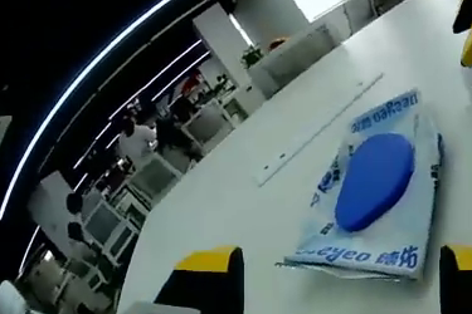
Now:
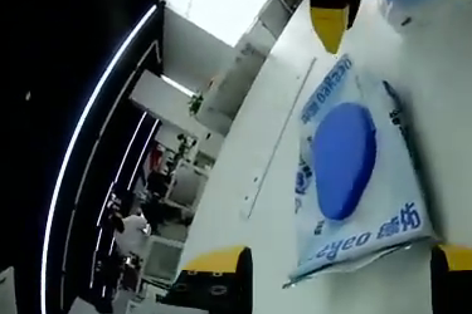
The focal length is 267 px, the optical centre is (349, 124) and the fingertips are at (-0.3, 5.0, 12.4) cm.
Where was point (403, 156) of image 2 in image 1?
[426, 206]
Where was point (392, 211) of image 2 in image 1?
[396, 246]
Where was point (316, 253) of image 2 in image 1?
[317, 249]
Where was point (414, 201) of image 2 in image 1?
[418, 246]
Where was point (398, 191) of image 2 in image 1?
[408, 232]
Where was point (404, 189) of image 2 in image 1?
[414, 233]
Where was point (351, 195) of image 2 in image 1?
[367, 216]
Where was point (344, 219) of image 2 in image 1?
[352, 232]
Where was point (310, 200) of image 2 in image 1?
[328, 201]
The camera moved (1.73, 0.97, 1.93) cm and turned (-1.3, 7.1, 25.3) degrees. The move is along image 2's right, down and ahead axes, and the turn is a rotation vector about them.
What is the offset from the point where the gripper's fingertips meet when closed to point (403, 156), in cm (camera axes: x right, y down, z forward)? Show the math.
Same point in image 1: (426, 206)
Lens distortion: too large to triangulate
Depth ≈ 16.3 cm
Right of the camera = (x − centre x) × depth ÷ focal length = (403 − 349) × 16.3 ÷ 267 = 3.3 cm
Down from the camera = (y − centre y) × depth ÷ focal length = (156 − 124) × 16.3 ÷ 267 = 2.0 cm
From the fingertips = (right, down, depth) − fingertips = (3.3, 2.0, 16.3) − (-0.3, 5.0, 12.4) = (3.6, -3.0, 3.9) cm
Between the fingers? no
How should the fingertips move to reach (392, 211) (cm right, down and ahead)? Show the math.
Same point in image 1: (396, 246)
Lens distortion: too large to triangulate
Depth ≈ 14.8 cm
Right of the camera ≈ 2.5 cm
Down from the camera ≈ 5.1 cm
From the fingertips = (right, down, depth) − fingertips = (2.5, 5.1, 14.8) − (-0.3, 5.0, 12.4) = (2.8, 0.1, 2.4) cm
Between the fingers? no
